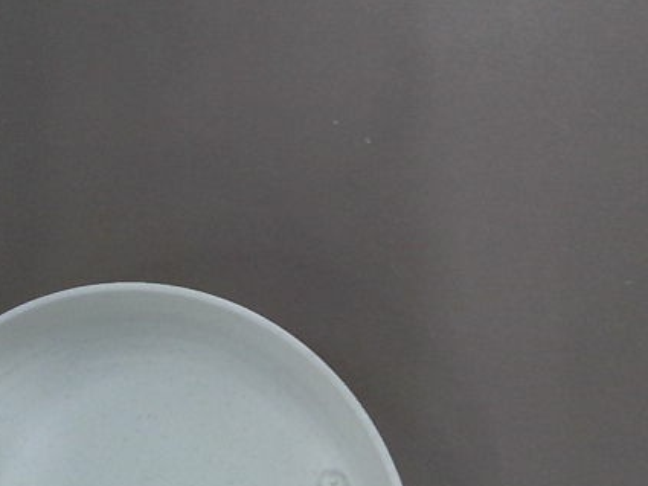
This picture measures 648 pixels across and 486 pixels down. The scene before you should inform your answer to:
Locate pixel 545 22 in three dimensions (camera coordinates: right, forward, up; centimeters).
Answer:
(8.5, 28.2, 8.5)

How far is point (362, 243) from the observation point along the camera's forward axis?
27.2cm

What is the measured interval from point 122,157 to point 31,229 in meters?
0.046

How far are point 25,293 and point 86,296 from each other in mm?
39

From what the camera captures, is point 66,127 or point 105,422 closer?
point 105,422

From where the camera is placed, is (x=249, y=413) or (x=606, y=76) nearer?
(x=249, y=413)

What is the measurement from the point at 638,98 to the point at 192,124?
0.171 m

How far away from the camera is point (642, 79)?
0.914ft

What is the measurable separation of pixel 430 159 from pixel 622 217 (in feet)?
0.245

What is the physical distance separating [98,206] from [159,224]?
0.085 ft

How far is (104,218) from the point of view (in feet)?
0.901

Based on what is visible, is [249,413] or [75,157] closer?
[249,413]

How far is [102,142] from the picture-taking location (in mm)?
279

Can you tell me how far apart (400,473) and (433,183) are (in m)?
0.110

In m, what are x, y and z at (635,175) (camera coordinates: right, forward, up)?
(0.117, 0.274, 0.025)

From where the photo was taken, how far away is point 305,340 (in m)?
0.267

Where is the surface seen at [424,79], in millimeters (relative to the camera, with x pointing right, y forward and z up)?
(39, 280, 63)

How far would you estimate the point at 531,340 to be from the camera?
26.6cm

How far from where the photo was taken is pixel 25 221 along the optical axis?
0.275 metres

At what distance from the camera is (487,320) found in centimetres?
26.7

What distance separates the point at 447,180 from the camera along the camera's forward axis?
274 mm
